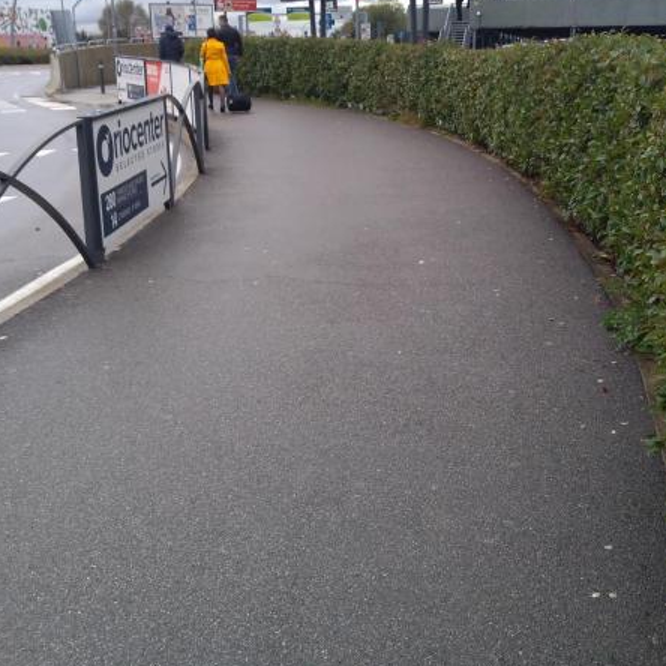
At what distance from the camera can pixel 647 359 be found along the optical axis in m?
5.44

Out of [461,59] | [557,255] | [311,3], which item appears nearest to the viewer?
[557,255]

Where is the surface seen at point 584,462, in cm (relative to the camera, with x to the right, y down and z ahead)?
(107, 55, 423)

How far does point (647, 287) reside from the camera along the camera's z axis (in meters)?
5.09

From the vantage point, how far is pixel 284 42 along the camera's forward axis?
83.1 feet

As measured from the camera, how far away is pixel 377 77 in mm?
20465

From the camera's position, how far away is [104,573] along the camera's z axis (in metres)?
3.48

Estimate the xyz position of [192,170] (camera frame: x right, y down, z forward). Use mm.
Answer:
(-1853, -2154, 13132)

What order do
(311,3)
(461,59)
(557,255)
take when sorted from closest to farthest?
(557,255) → (461,59) → (311,3)

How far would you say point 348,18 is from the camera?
7317 cm

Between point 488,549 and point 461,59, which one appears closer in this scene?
point 488,549

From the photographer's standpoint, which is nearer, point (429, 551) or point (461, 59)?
point (429, 551)

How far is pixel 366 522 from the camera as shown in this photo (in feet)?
12.4

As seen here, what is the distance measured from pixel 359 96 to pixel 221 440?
59.3ft

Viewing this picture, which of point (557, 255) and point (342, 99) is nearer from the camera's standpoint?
point (557, 255)

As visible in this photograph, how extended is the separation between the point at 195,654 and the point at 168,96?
831 cm

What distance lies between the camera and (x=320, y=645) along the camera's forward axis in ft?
9.97

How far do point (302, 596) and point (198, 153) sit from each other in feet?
33.1

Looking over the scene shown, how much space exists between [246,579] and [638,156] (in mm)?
3712

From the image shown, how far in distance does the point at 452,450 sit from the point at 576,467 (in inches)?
21.5

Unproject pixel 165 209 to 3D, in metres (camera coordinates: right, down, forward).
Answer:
(-1.73, -1.28, 10.28)

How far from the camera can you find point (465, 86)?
15282 mm

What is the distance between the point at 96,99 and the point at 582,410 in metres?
22.8
